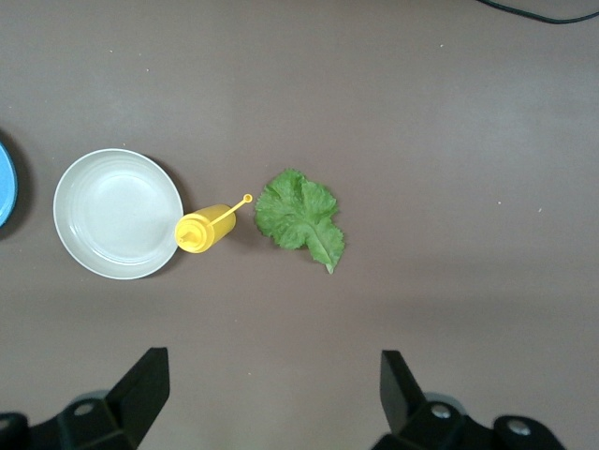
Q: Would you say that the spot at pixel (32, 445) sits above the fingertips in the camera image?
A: no
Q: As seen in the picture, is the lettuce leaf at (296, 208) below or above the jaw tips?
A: above
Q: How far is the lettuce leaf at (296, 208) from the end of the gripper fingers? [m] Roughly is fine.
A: roughly 0.39 m
